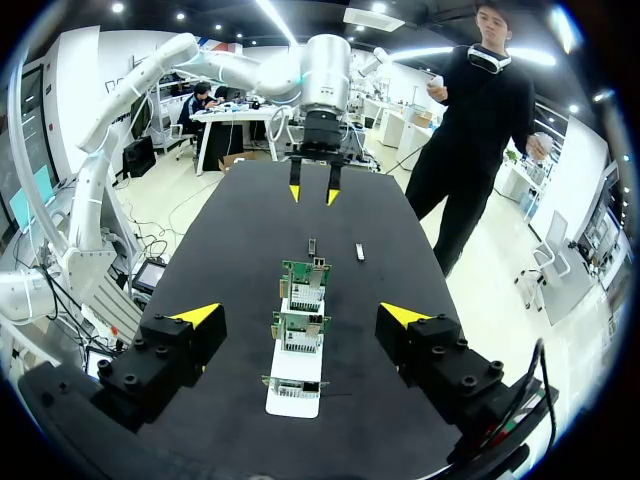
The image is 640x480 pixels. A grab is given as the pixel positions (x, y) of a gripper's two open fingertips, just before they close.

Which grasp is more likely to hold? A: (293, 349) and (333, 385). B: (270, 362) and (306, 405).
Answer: B

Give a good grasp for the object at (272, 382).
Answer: [[293, 364], [295, 406]]

